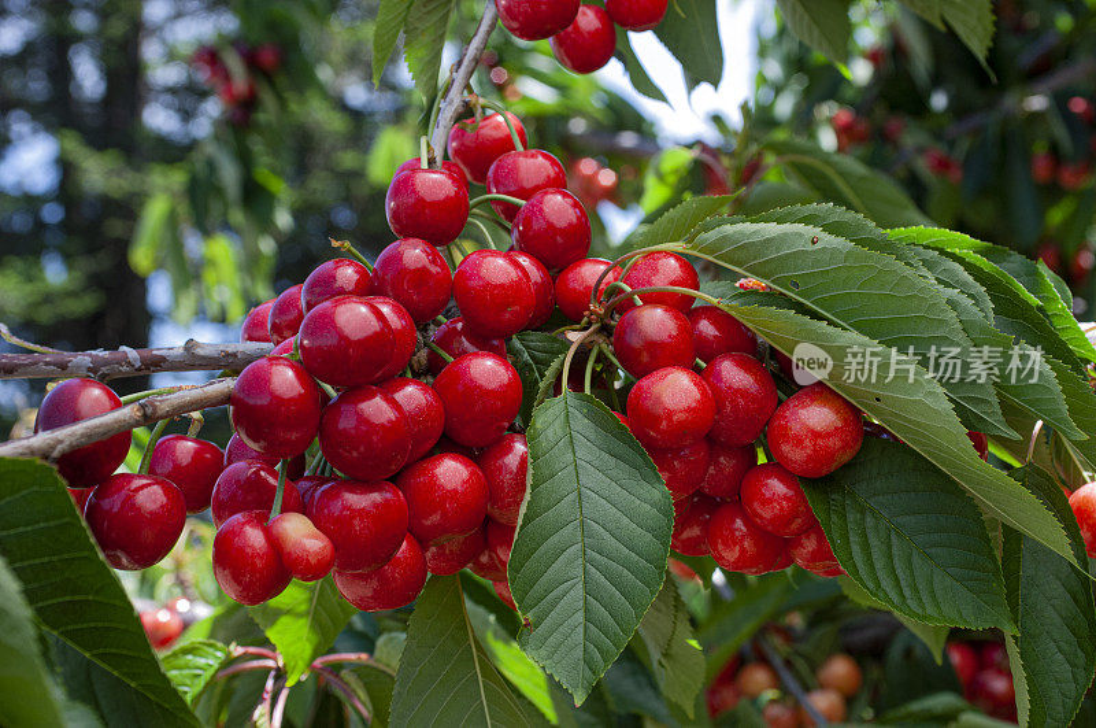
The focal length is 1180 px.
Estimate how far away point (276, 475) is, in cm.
31.5
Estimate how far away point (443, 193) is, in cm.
35.1
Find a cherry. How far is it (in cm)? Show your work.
Location: (77, 410)
Edge pixels: (67, 380), (99, 481)
Apparent size = sqrt((99 - 67)**2 + (481 - 380)**2) = 106 px
True size ~ 2.5 cm
Distance = focal length * true size / apparent size = 1180 * 2.5 / 106 = 27.8 cm
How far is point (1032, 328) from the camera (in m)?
0.350
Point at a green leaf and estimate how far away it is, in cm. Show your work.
Location: (587, 540)
Edge pixels: (578, 702), (592, 398)
Apparent size = sqrt((592 - 578)**2 + (702 - 398)**2) = 304 px
True size ~ 7.7 cm
Distance = focal length * true size / apparent size = 1180 * 7.7 / 304 = 29.9 cm
